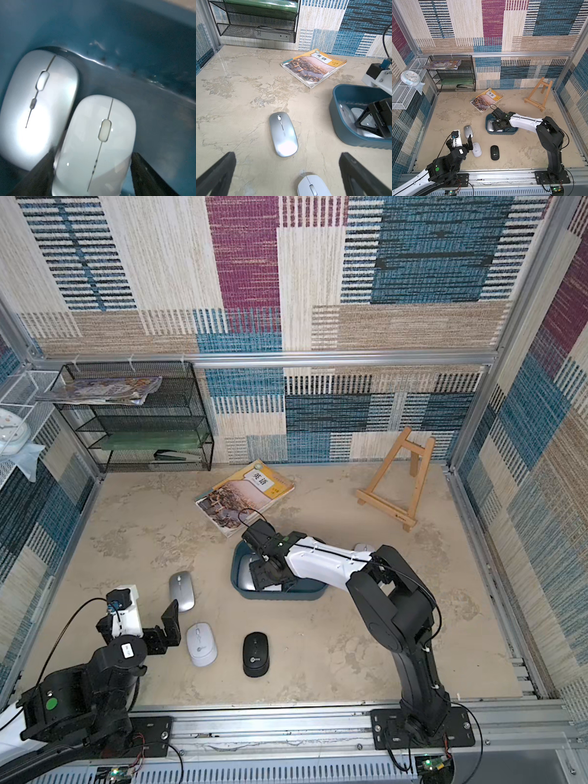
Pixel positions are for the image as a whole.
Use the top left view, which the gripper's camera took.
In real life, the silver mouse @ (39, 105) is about 10.0 cm long.
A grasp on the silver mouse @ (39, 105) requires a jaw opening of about 5.7 cm.
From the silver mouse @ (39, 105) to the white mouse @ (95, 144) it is 5.4 cm.
